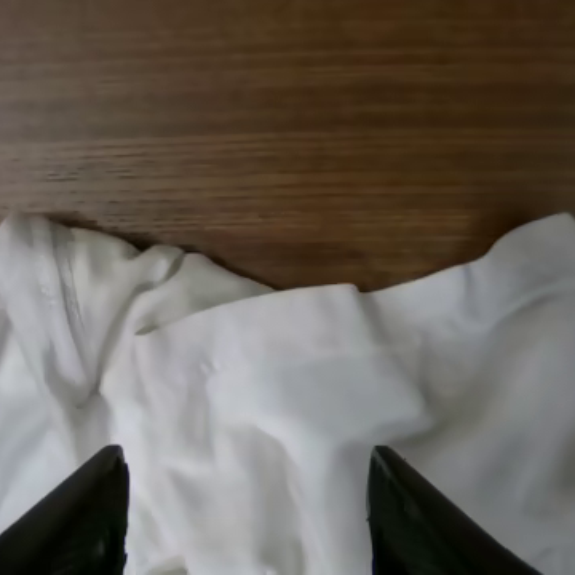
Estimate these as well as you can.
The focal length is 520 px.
Which direction and how far sideways to align the fingertips with the white cloth at 511,366? Roughly is fine. Answer in a sentence. Measured sideways from the fingers, the position of the white cloth at 511,366 is 90 mm right.
Quick one: depth of the white cloth at 511,366? Roughly is fine. Answer in a sentence. In this image, the depth of the white cloth at 511,366 is roughly 177 mm.
